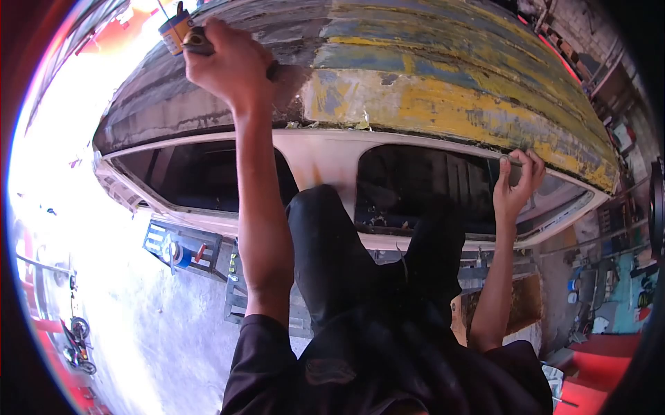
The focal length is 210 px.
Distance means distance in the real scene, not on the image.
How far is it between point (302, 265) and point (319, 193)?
0.15 metres

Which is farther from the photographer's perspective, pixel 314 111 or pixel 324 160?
pixel 324 160

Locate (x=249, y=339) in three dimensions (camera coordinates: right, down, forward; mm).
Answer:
(-112, 160, 217)

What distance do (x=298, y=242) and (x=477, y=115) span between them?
0.40 meters

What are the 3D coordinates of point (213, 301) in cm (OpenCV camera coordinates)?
(-140.2, 100.3, 193.7)

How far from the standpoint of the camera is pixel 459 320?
0.64 meters

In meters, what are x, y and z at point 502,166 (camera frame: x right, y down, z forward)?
(0.280, -0.078, 0.279)

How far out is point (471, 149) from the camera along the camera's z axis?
0.920 ft

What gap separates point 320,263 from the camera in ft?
1.34

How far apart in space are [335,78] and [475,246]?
94.8cm

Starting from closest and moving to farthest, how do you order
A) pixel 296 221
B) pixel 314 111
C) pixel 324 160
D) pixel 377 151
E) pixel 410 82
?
pixel 410 82, pixel 314 111, pixel 324 160, pixel 296 221, pixel 377 151

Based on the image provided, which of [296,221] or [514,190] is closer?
[514,190]

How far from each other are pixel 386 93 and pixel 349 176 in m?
0.19

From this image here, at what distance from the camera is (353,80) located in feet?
0.86

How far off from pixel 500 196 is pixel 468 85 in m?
0.19

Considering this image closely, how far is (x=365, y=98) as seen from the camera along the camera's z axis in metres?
0.27

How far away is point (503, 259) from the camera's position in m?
0.30

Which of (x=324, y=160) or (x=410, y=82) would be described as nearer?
(x=410, y=82)

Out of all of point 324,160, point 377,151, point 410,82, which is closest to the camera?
point 410,82

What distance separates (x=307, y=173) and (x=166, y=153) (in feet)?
3.97

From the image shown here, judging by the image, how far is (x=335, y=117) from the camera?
293 mm

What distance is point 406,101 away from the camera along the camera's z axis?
0.27 m

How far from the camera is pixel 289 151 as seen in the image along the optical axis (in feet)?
1.21
